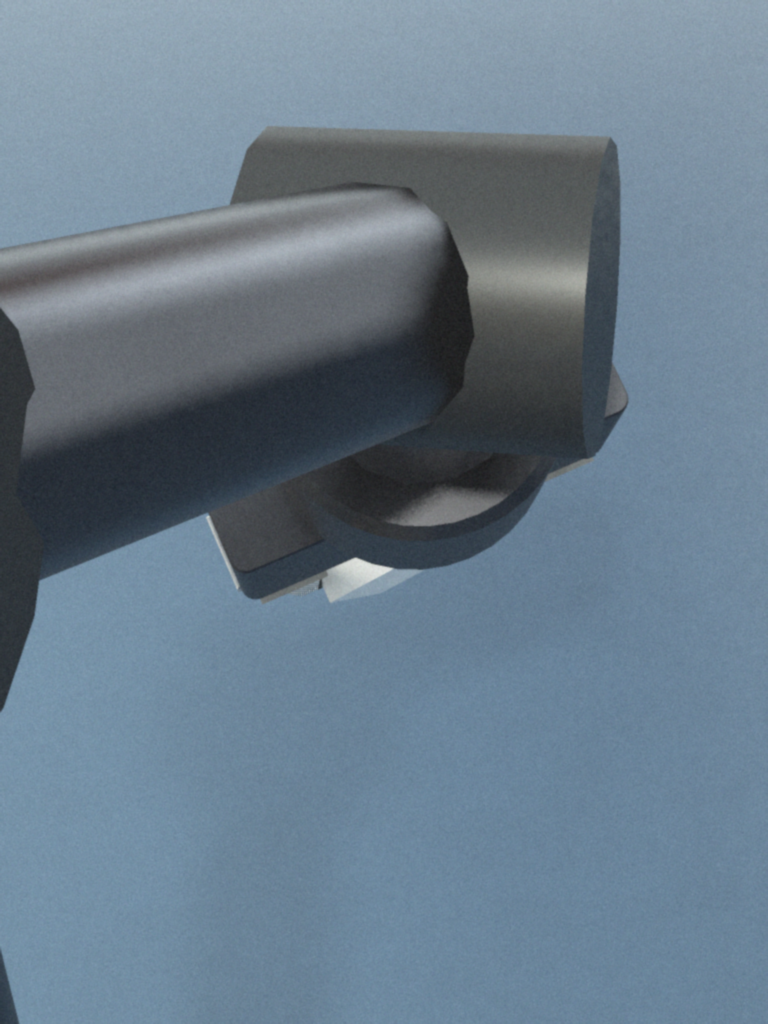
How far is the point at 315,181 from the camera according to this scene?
31.9 cm

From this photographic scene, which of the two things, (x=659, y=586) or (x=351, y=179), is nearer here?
(x=351, y=179)

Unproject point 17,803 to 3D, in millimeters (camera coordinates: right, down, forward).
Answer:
(-197, 157, 940)

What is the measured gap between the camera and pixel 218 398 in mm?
253

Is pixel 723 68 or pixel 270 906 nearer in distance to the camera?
pixel 270 906

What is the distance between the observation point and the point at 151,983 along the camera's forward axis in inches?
32.30

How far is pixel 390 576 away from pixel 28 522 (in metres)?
0.384

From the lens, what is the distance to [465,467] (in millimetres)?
399

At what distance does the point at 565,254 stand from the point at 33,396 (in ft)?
0.378

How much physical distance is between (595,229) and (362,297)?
0.171ft

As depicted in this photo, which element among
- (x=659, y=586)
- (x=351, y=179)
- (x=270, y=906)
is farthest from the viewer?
(x=659, y=586)

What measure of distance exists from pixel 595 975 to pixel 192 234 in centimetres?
61.8

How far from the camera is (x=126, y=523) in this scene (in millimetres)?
247

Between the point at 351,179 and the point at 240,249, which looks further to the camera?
the point at 351,179

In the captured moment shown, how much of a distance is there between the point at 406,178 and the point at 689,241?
1.337 meters

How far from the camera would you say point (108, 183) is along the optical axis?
1.818m

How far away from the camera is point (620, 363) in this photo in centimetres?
138.9

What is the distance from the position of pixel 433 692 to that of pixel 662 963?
24.4 cm

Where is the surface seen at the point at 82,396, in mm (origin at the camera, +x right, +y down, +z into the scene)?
(-40, -15, 230)

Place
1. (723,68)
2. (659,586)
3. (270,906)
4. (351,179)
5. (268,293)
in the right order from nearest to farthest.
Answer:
(268,293)
(351,179)
(270,906)
(659,586)
(723,68)

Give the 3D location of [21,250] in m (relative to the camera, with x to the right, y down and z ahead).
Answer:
(-0.051, -0.037, 0.248)

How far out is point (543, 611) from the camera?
1082mm

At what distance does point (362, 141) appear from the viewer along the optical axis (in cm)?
32.7
